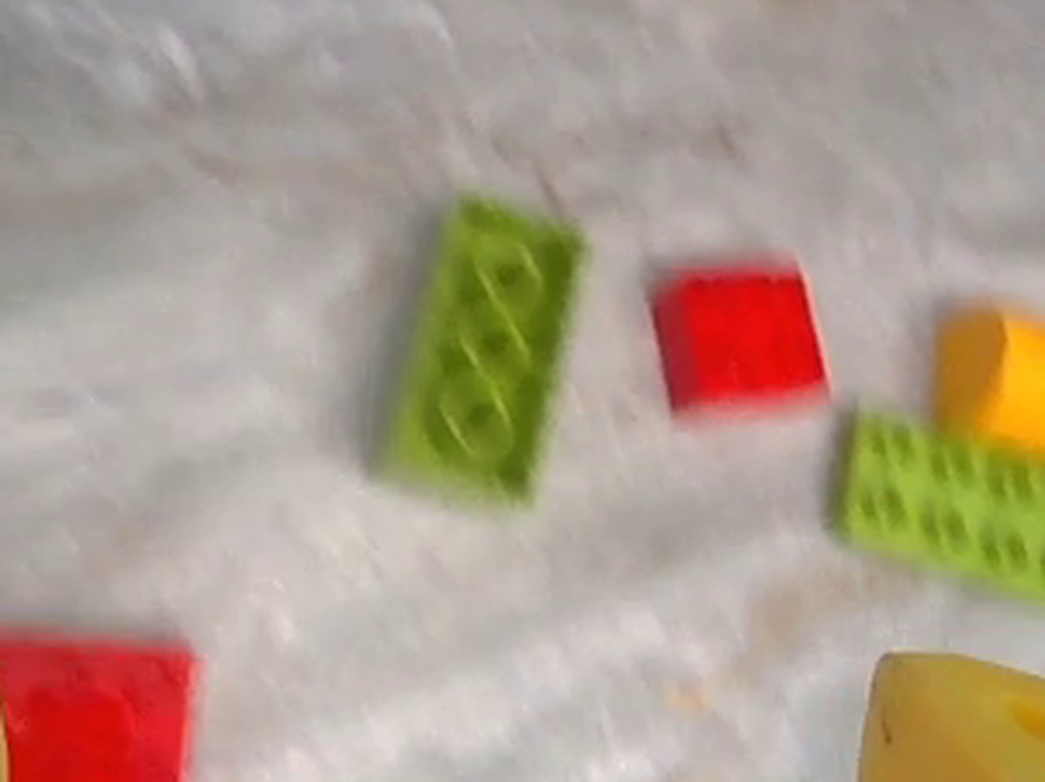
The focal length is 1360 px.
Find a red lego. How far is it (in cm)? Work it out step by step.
Pixel: (735, 330)
Endpoints: (660, 343), (816, 330)
Span in the image = √((816 - 660)² + (343 - 330)²) = 157 px
Real span ≈ 3.5 cm
Depth = focal length × real span / span in the image = 1360 × 3.5 / 157 = 30.3 cm
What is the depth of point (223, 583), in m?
0.281
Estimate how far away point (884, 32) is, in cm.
37.4
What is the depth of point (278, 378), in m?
0.299
